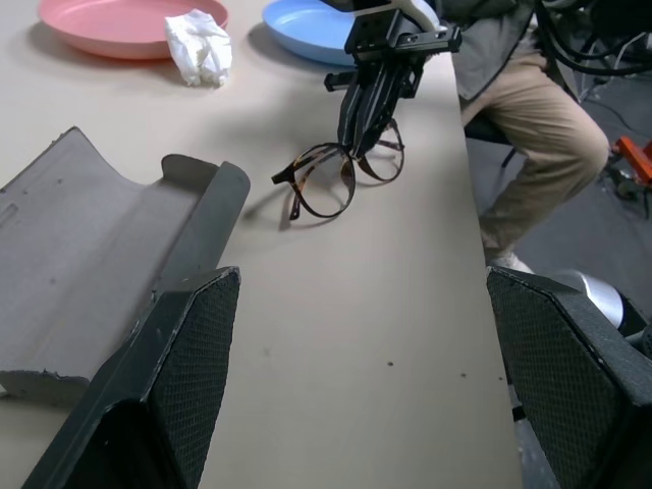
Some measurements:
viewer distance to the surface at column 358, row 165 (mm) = 316
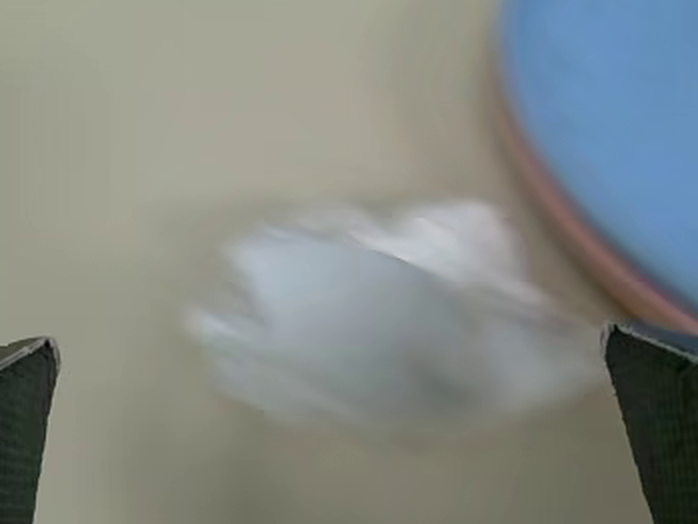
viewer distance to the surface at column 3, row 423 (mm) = 77
